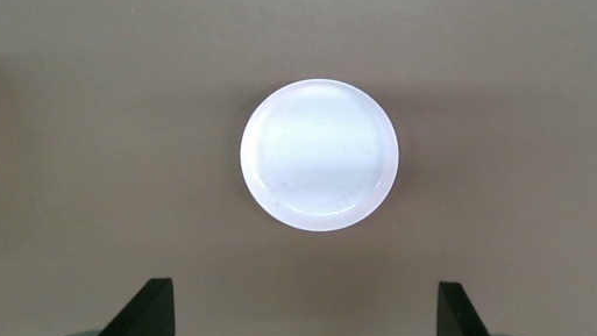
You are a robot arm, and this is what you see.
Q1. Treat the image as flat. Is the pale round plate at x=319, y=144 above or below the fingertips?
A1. above

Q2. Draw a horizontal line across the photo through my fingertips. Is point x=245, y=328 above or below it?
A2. below

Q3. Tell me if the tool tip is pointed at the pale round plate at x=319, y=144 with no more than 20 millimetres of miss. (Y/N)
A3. Y

